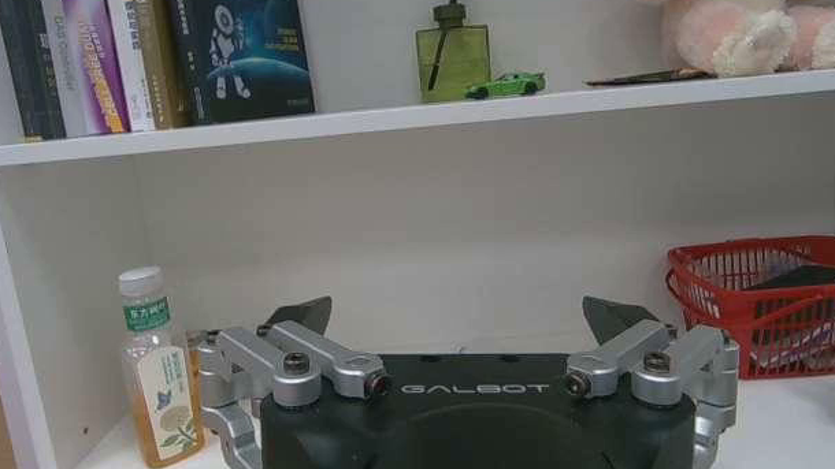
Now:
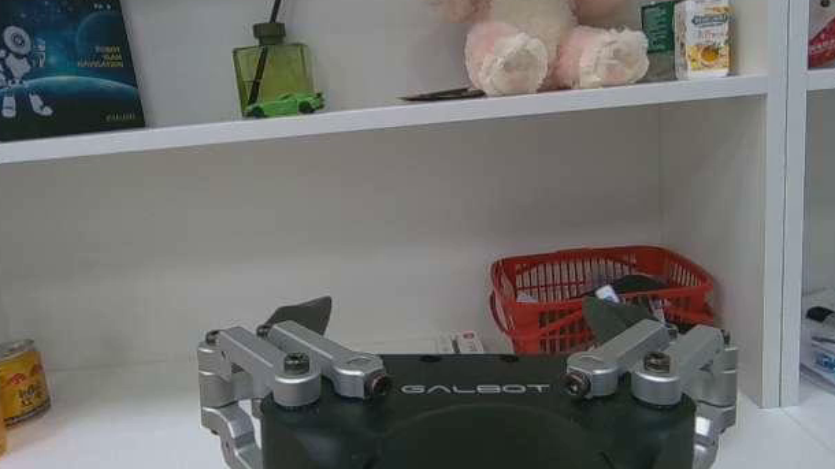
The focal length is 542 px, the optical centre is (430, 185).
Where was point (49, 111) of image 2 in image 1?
[248, 93]
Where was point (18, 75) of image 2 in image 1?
[226, 56]
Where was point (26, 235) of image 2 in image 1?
[184, 224]
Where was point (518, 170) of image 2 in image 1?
[691, 157]
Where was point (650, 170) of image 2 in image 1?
[827, 158]
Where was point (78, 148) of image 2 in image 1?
[329, 127]
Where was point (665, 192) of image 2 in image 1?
out of view
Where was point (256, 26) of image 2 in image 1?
[436, 8]
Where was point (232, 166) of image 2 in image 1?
[398, 153]
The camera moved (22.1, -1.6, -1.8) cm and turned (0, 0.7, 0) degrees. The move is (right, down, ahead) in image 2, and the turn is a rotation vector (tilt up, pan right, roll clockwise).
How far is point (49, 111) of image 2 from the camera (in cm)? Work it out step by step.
In image 1: (248, 93)
Lens distortion: small
Corrected for the turn = (248, 93) rotated by (0, -0.7, 0) degrees = (241, 93)
Parallax in x = 241 - 49 = 192 px
Pixels from centre = 241 - 430 = -189 px
Depth = (focal length * move right - pixels from centre * move ahead) / parallax = (542 * 22.1 - (-189) * (-1.8)) / 192 = (11978.2 - 340.2) / 192 = 11638 / 192 = 60.6 cm
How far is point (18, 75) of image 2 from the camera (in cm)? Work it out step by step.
In image 1: (226, 56)
Lens distortion: small
Corrected for the turn = (226, 56) rotated by (0, -0.7, 0) degrees = (218, 55)
Parallax in x = 218 - 18 = 200 px
Pixels from centre = 218 - 430 = -212 px
Depth = (focal length * move right - pixels from centre * move ahead) / parallax = (542 * 22.1 - (-212) * (-1.8)) / 200 = (11978.2 - 381.6) / 200 = 11596.6 / 200 = 58.0 cm
